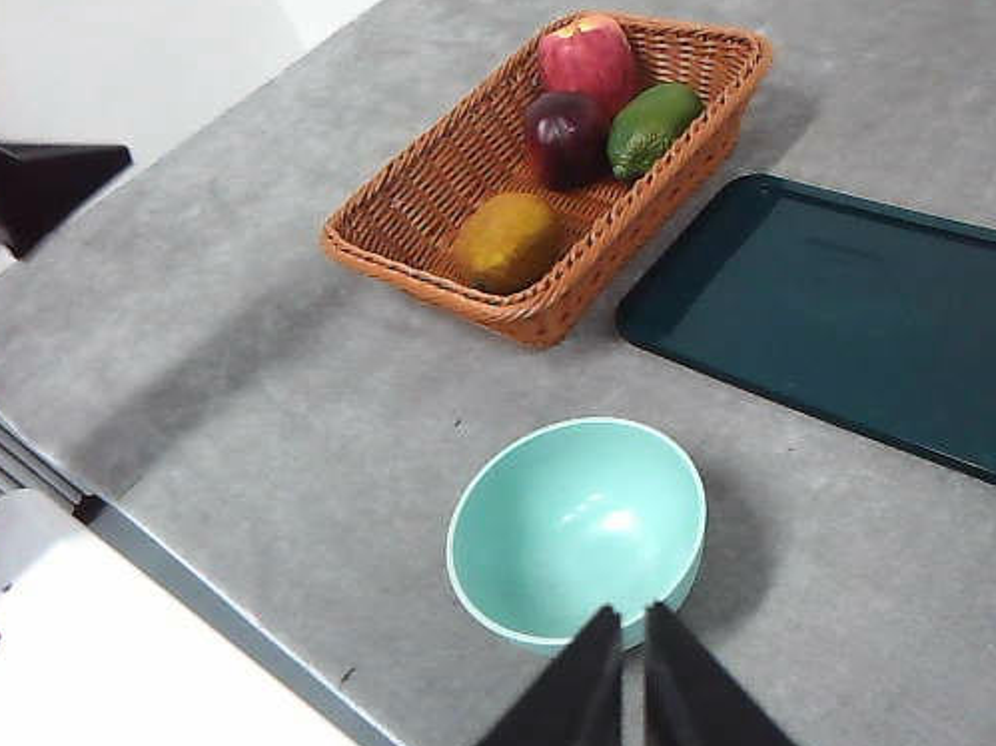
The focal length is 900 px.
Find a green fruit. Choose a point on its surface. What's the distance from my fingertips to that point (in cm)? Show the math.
Where the fingertips would meet: pixel (636, 634), depth ~ 12.3 cm
Green fruit: pixel (659, 112), depth ~ 58.7 cm
Ahead = object depth - fingertip depth = 58.7 - 12.3 = 46.4 cm
Right of the fingertips ~ 1.9 cm
Down from the fingertips ~ -22.9 cm
Total distance = sqrt(ahead**2 + right**2 + down**2) = sqrt(46.4**2 + 1.9**2 + (-22.9)**2) = 51.8 cm
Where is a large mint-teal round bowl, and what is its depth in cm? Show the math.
Location: (583, 519)
Opposite edges: (447, 547), (706, 522)
Size in pixels = sqrt((706 - 447)**2 + (547 - 522)**2) = 260 px
Physical size ~ 12.0 cm
Depth = focal length * physical size / size in pixels = 900 * 12.0 / 260 = 41.5 cm
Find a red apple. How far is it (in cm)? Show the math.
Location: (583, 56)
Opposite edges: (550, 90), (629, 51)
Size in pixels = sqrt((629 - 550)**2 + (90 - 51)**2) = 88 px
Physical size ~ 6.1 cm
Depth = focal length * physical size / size in pixels = 900 * 6.1 / 88 = 62.4 cm
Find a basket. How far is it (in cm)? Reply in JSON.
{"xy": [394, 232], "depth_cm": 61.1}
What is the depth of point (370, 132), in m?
0.76
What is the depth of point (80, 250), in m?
0.74
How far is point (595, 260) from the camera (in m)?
0.52
